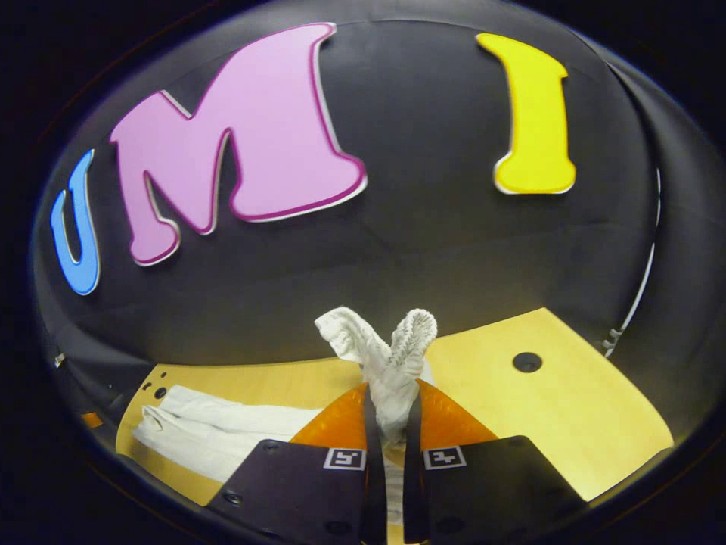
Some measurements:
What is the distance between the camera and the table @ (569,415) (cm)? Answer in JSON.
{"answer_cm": 19.1}

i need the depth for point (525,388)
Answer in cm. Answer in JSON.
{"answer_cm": 27.9}

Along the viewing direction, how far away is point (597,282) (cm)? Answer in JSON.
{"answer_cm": 35.9}

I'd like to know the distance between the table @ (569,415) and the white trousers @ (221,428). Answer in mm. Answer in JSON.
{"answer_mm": 587}

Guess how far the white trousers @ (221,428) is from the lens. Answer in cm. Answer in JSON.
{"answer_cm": 30.5}

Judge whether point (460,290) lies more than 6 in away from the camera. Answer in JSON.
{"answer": true}

